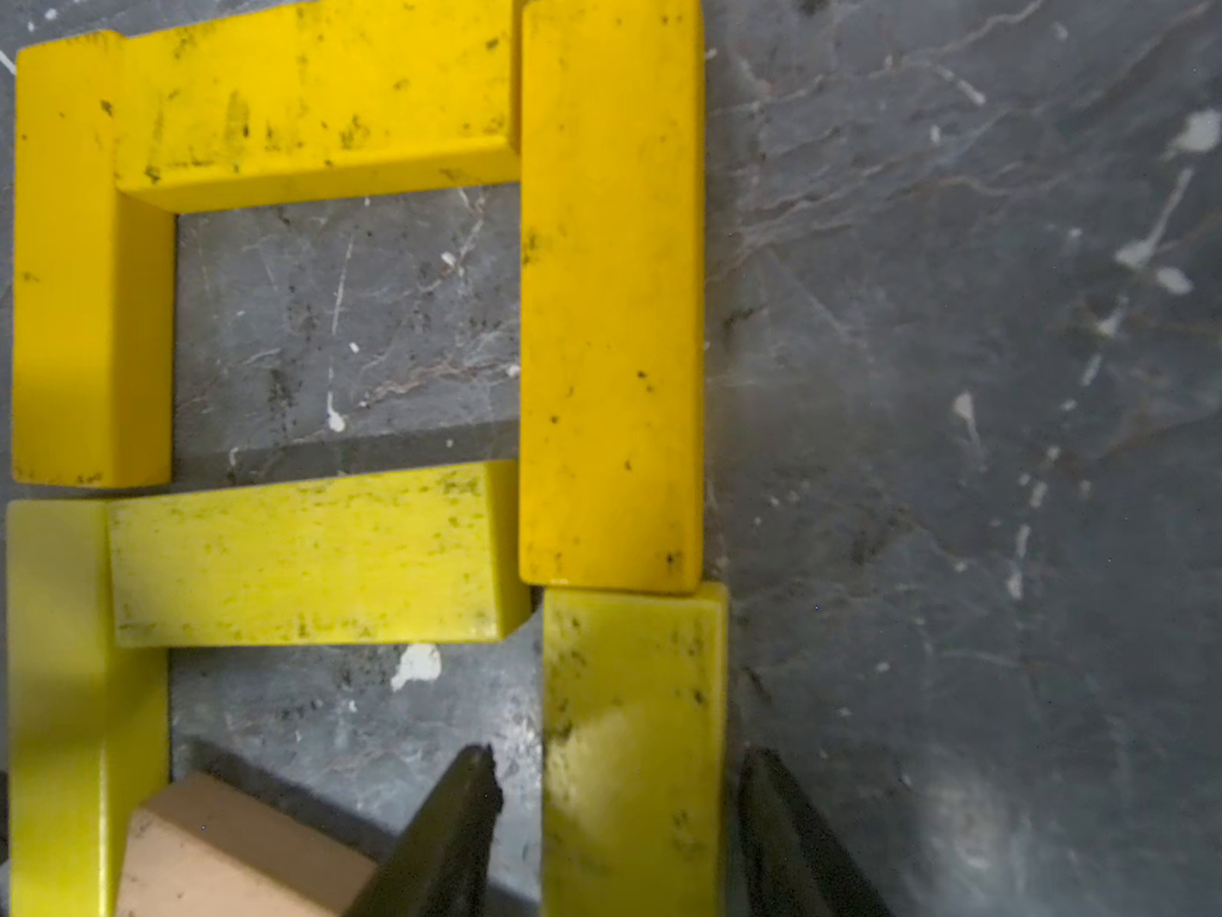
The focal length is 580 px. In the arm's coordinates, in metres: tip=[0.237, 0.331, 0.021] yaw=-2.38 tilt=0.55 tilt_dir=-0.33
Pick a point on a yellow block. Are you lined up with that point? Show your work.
Yellow block: pixel (83, 690)
Where the gripper would land: (628, 774)
Offset right in the image ≈ -0.117 m
Offset up in the image ≈ 0.002 m
Image right, in the arm's axes = (cos(yaw), sin(yaw)) = (cos(-2.38), sin(-2.38)) = (-0.724, -0.690)
Image up, in the arm's axes = (-sin(yaw), cos(yaw)) = (0.690, -0.724)
Move = offset right × image right + offset up × image up = -0.117 × (-0.724, -0.690) + 0.002 × (0.690, -0.724) = (0.086, 0.079) m
Goal = tip + move = (0.237, 0.331) + (0.086, 0.079) = (0.323, 0.410) m
Length of the move = √(0.086² + 0.079²) = 0.117 m
Lined up (within 0.02 m)? 0.117 ≥ 0.02, so no
